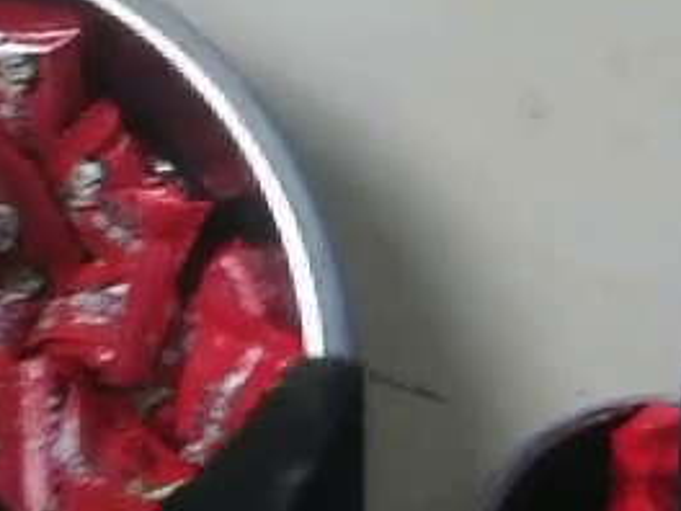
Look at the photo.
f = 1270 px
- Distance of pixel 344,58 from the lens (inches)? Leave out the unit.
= 12
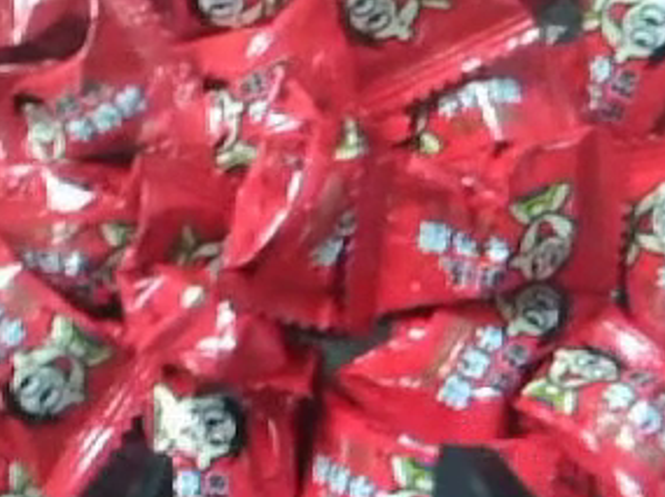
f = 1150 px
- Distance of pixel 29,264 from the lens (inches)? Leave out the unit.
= 7
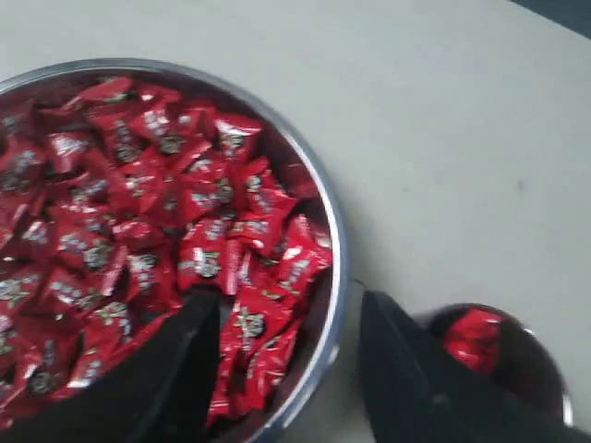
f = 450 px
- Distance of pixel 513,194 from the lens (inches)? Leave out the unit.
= 12
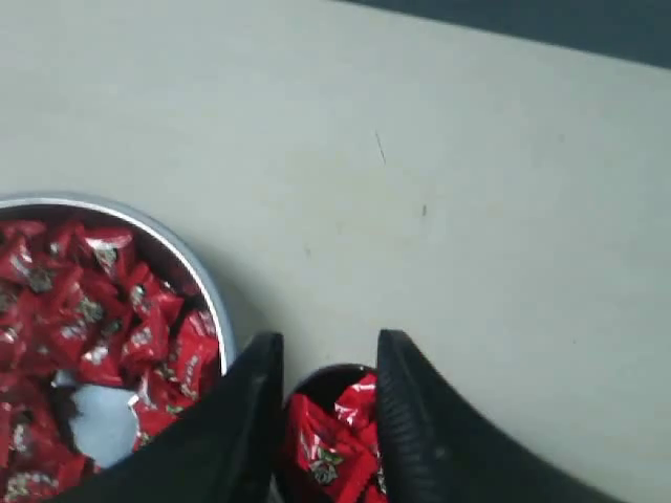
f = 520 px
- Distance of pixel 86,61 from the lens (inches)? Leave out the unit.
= 16
